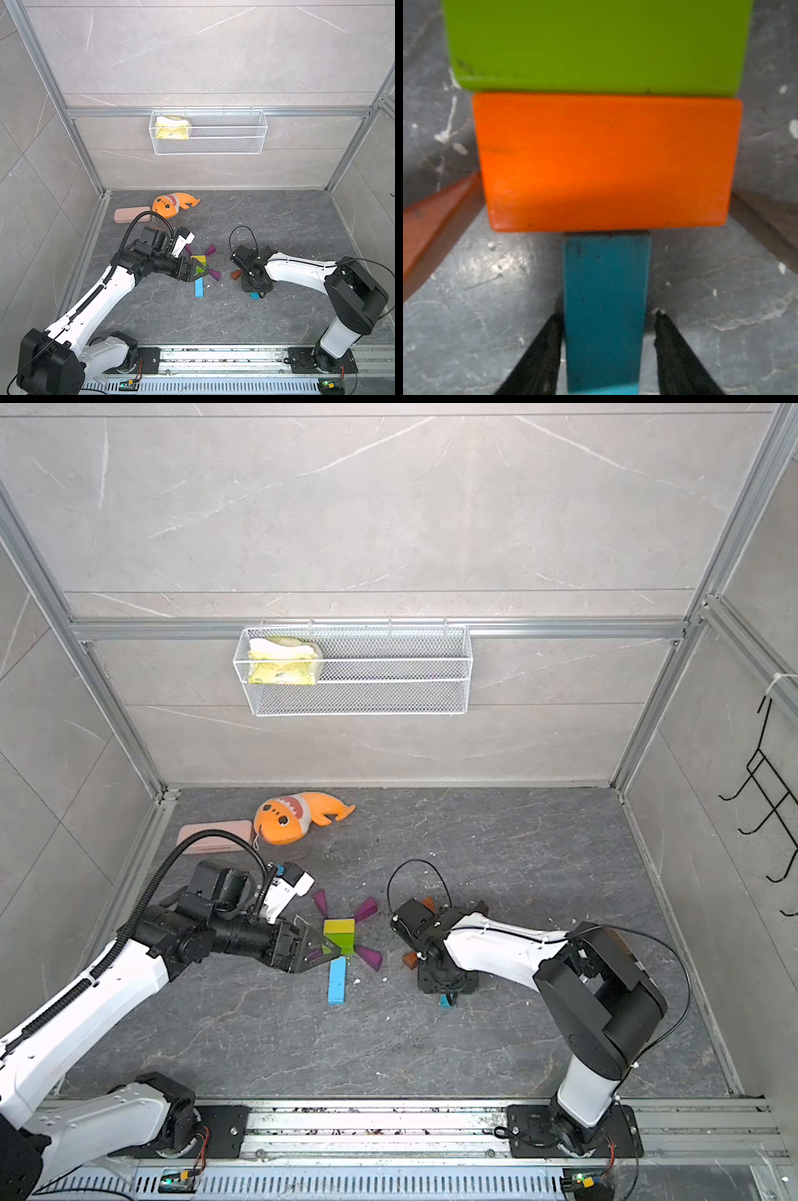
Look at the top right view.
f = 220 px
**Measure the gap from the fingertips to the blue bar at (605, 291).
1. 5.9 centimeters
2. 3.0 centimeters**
2

